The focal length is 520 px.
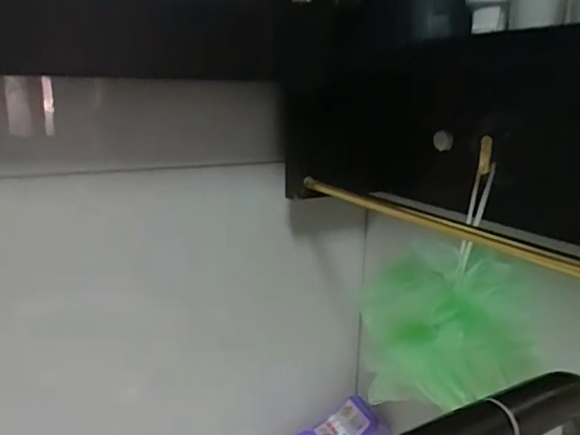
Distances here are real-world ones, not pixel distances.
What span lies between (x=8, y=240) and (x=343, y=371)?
0.39m

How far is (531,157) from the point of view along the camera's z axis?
394 millimetres

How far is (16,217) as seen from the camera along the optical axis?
1.352 ft

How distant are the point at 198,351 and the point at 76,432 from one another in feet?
0.49

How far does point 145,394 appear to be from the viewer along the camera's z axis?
1.908 feet

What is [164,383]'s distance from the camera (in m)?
0.59

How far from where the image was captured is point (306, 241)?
21.53 inches

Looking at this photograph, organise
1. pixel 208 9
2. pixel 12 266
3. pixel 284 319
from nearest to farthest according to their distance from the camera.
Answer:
pixel 208 9, pixel 12 266, pixel 284 319

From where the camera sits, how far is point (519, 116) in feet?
1.26

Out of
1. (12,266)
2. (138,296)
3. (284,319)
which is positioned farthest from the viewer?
(284,319)

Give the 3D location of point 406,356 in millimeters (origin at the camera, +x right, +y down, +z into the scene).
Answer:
(87, 104, 391)

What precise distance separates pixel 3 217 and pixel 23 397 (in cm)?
20.1

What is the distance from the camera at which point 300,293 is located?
58.4 cm

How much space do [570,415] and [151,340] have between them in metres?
0.43

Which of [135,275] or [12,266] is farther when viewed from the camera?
[135,275]

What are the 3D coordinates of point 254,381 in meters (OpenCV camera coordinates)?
(-0.041, 0.193, 0.615)

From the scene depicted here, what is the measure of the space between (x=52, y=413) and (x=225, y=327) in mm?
193

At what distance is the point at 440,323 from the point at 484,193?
100 mm

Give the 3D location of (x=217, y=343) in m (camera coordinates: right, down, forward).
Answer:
(-0.083, 0.144, 0.597)

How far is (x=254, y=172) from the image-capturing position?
0.49 m

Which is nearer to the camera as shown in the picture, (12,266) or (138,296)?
(12,266)

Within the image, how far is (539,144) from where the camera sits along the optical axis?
0.39 metres

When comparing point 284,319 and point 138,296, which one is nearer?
point 138,296
